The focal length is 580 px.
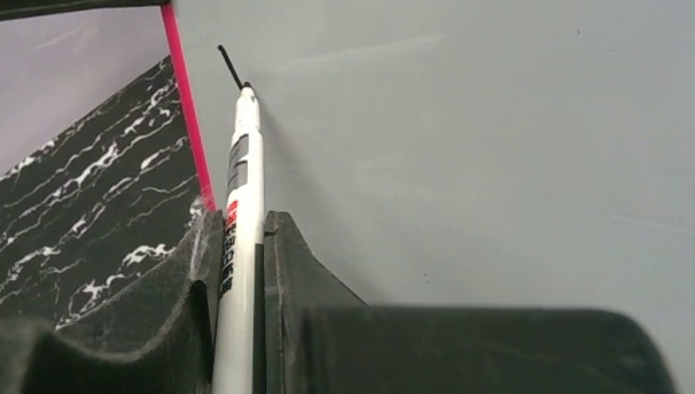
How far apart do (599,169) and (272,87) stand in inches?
4.13

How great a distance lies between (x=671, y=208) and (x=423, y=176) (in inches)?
2.67

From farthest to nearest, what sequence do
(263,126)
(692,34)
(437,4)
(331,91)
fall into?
(263,126), (331,91), (437,4), (692,34)

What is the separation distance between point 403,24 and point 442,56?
0.014 metres

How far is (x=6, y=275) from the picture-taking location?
54.8 cm

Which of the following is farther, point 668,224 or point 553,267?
point 553,267

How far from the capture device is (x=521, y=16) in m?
0.153

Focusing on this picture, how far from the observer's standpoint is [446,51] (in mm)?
167

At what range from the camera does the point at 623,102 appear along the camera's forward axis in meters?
0.154

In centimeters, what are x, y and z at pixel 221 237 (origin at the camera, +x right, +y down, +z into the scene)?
(-2.7, 0.9, 12.4)

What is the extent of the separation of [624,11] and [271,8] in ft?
0.328

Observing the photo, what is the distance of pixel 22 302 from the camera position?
52.4cm

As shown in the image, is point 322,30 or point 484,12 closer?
point 484,12

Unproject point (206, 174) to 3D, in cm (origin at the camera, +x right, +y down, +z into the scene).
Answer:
(-6.0, -1.0, 24.1)

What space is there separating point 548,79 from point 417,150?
0.046 metres

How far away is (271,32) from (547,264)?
11.5 centimetres

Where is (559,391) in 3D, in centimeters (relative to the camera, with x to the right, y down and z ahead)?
(1.1, 1.0, 3.4)

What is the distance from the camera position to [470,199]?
19.1 centimetres

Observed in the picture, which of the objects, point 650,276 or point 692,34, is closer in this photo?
point 692,34

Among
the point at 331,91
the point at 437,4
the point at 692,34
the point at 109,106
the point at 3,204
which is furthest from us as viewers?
the point at 109,106

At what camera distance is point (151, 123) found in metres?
0.657

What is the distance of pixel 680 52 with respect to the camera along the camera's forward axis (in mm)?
142

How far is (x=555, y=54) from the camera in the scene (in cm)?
15.4
